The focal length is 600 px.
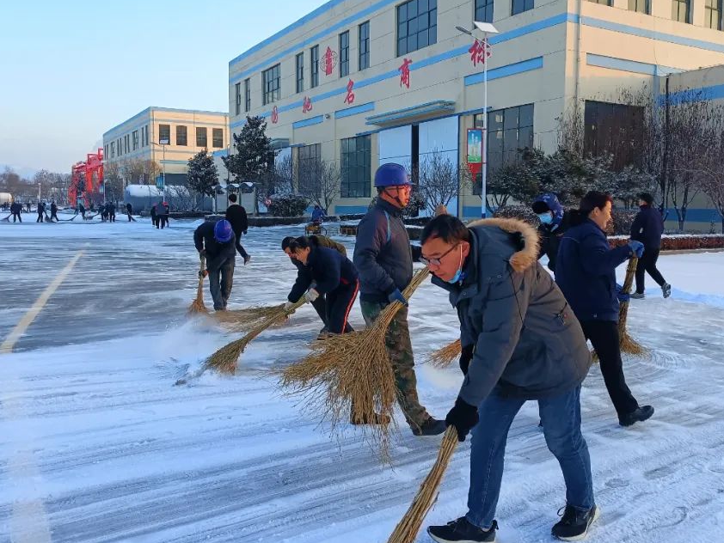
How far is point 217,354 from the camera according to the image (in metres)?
5.75

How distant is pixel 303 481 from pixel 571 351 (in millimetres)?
1866

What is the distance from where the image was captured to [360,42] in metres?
38.1

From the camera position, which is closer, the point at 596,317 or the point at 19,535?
the point at 19,535

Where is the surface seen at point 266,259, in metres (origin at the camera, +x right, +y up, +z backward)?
(-2.87, 0.38, -17.89)

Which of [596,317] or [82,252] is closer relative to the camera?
[596,317]

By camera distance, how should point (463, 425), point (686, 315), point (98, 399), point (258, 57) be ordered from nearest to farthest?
1. point (463, 425)
2. point (98, 399)
3. point (686, 315)
4. point (258, 57)

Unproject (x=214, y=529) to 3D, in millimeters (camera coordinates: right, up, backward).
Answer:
(-763, -1334, -3151)

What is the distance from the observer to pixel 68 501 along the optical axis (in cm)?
344

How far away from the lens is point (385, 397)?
3879 millimetres

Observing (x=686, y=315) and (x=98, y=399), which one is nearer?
(x=98, y=399)

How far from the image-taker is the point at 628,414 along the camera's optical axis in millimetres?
4481

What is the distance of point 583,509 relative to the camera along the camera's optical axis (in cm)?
304

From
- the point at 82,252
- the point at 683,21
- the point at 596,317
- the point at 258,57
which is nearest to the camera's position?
the point at 596,317

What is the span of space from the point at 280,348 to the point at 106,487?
3.35 meters

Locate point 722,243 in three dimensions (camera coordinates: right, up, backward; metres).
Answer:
(11.27, 0.88, -18.51)

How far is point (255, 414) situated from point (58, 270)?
12034mm

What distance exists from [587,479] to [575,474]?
78 mm

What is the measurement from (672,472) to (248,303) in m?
7.24

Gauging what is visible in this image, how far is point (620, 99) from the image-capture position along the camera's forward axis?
2465 cm

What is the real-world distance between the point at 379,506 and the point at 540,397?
3.95ft

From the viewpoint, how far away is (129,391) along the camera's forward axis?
533cm

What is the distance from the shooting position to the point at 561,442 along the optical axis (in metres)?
2.87
